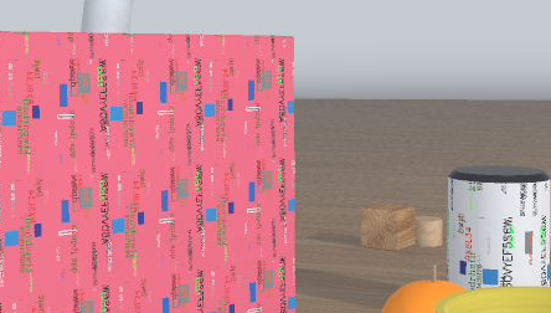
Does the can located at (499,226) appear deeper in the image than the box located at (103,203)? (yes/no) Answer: yes
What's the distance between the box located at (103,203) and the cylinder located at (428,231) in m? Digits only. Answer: 0.512
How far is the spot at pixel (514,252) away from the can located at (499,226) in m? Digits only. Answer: 0.021
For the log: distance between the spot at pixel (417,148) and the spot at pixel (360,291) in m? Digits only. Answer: 1.377
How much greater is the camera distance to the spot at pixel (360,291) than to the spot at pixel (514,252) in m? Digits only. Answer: 0.117
